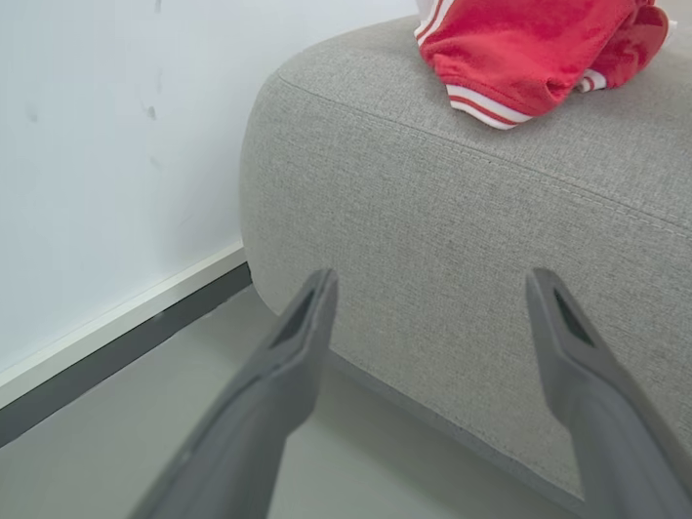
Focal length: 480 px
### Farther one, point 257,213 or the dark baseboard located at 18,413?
The dark baseboard located at 18,413.

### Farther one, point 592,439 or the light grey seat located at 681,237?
The light grey seat located at 681,237.

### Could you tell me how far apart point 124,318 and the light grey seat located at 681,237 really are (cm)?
50cm.

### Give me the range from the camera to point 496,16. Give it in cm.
29cm.

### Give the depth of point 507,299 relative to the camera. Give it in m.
0.28m.

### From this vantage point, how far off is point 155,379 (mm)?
535mm.

